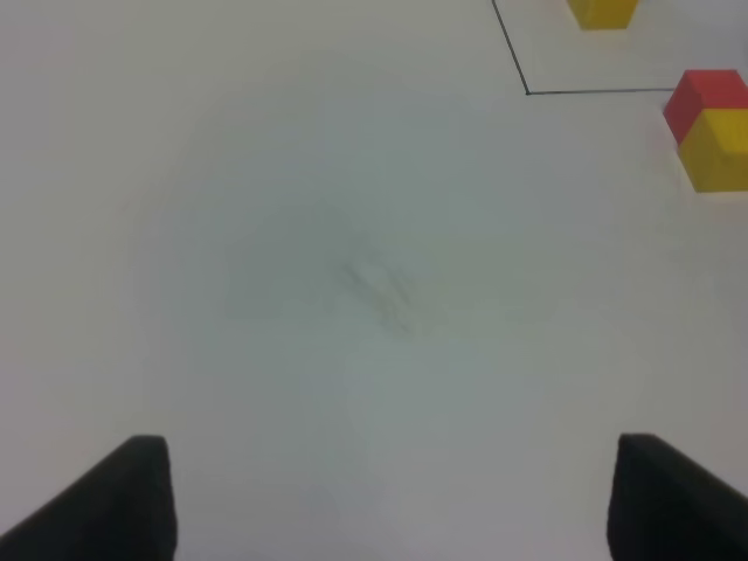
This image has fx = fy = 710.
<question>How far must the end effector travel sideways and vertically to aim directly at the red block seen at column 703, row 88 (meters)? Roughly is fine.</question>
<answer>0.20 metres right; 0.01 metres up</answer>
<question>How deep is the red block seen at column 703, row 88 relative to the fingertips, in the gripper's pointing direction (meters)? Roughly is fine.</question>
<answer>0.35 metres</answer>
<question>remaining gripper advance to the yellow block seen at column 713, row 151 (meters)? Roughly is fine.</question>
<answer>0.32 metres</answer>
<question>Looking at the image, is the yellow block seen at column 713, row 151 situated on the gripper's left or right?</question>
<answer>right</answer>
